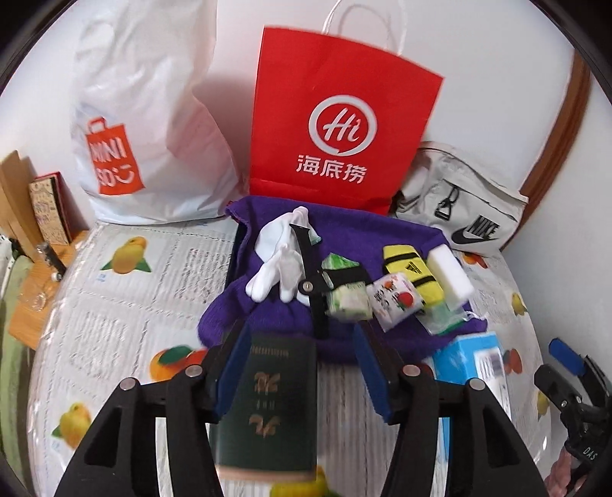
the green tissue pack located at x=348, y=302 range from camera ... 9.4 in
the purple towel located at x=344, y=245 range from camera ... 13.4 in
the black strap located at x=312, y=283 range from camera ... 9.8 in
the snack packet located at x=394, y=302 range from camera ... 10.7 in
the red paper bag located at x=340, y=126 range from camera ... 10.0 in
